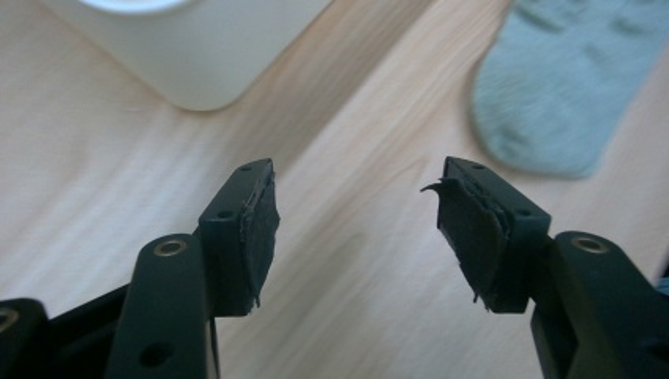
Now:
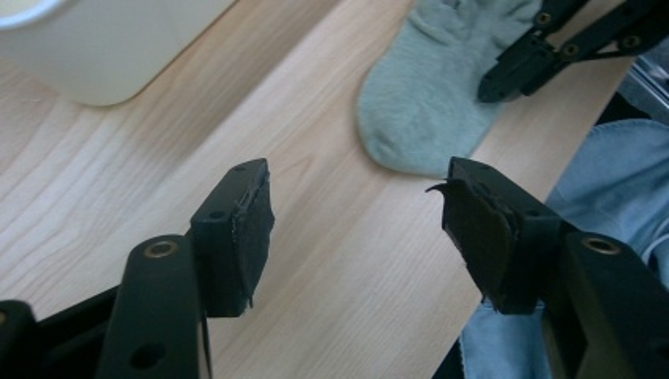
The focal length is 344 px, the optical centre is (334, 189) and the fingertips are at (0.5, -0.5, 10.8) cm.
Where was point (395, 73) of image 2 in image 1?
[512, 64]
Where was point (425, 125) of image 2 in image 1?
[558, 117]
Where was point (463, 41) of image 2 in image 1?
[582, 24]
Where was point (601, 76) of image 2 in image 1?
out of view
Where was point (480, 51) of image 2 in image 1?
[603, 33]
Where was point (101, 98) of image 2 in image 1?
[203, 104]
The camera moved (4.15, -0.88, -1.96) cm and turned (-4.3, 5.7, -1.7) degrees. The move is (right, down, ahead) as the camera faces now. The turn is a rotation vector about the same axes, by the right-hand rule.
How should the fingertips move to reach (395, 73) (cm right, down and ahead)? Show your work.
Match in image 1: (512, 64)
Lens distortion: small
Corrected for the turn = (512, 64) rotated by (4.3, -5.7, 1.7) degrees = (479, 45)
Shift in x = 479 - 395 = 84 px
Pixels from centre = 479 - 334 = 145 px
Depth = (focal length · move right - pixels from centre · move ahead) / shift = (344 · 4.15 - 145 · (-1.96)) / 84 = (1427.6 - (-284.2)) / 84 = 1711.8 / 84 = 20.4 cm
Right of the camera = (x - centre x) · depth / focal length = (395 - 334) · 20.4 / 344 = 3.6 cm
Down from the camera = (y - centre y) · depth / focal length = (73 - 189) · 20.4 / 344 = -6.9 cm
From the fingertips = (right, down, depth) - fingertips = (3.6, -6.9, 20.4) - (0.5, -0.5, 10.8) = (3.1, -6.4, 9.6) cm
Is that point where the fingertips would close? no
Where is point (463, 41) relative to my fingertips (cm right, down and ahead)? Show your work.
Match in image 1: (582, 24)
Lens distortion: small
Corrected for the turn = (582, 24) rotated by (4.3, -5.7, 1.7) degrees = (546, 10)
Shift in x = 546 - 463 = 83 px
Pixels from centre = 546 - 334 = 212 px
Depth = (focal length · move right - pixels from centre · move ahead) / shift = (344 · 4.15 - 212 · (-1.96)) / 83 = (1427.6 - (-415.52)) / 83 = 1843.12 / 83 = 22.2 cm
Right of the camera = (x - centre x) · depth / focal length = (463 - 334) · 22.2 / 344 = 8.3 cm
Down from the camera = (y - centre y) · depth / focal length = (41 - 189) · 22.2 / 344 = -9.6 cm
From the fingertips = (right, down, depth) - fingertips = (8.3, -9.6, 22.2) - (0.5, -0.5, 10.8) = (7.8, -9.1, 11.4) cm
Is that point where the fingertips would close? no
